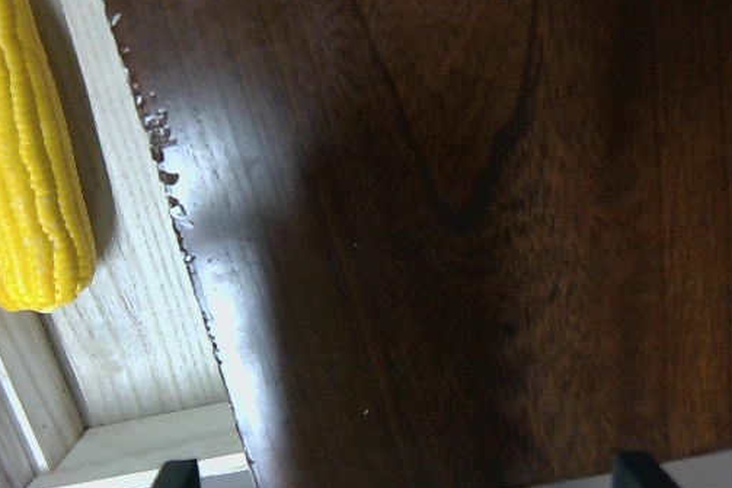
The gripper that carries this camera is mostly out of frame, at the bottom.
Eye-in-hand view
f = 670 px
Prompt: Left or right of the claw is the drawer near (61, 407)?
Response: left

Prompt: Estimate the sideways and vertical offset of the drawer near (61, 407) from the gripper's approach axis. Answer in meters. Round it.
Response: left by 0.18 and down by 0.07

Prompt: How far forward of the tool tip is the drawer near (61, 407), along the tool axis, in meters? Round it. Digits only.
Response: 0.23

